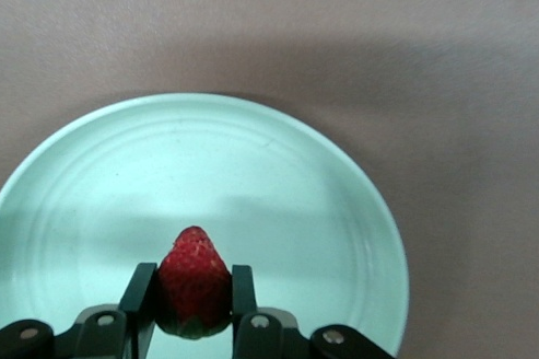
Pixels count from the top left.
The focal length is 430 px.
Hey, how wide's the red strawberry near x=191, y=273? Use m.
I'd put it at 0.029 meters.

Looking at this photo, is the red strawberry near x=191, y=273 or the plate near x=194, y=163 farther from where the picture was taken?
The plate, I'd say.

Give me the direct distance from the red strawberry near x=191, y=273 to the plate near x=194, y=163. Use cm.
The distance is about 6.6 centimeters.

